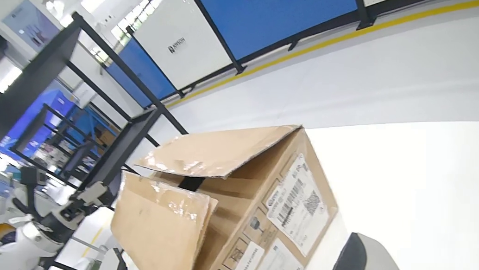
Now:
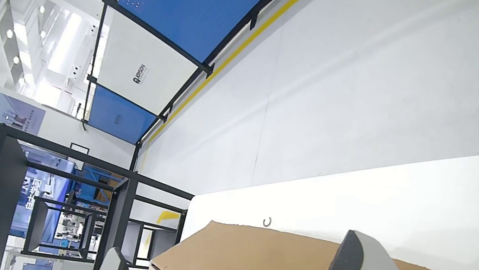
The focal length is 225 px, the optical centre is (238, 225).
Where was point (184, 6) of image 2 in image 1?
[241, 6]
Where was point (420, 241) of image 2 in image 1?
[345, 160]
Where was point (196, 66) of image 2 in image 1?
[230, 61]
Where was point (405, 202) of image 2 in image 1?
[344, 143]
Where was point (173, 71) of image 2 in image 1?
[207, 56]
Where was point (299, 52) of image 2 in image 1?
[319, 83]
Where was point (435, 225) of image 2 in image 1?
[354, 153]
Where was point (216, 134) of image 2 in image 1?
[226, 123]
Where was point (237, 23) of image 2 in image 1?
[278, 41]
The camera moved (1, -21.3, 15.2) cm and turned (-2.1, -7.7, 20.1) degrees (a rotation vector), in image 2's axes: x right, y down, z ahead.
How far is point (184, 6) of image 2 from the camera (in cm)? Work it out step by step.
In image 1: (241, 6)
Lens distortion: too large to triangulate
Depth ≈ 184.2 cm
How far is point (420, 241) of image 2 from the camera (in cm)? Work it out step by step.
In image 1: (345, 160)
Lens distortion: too large to triangulate
Depth ≈ 20.6 cm
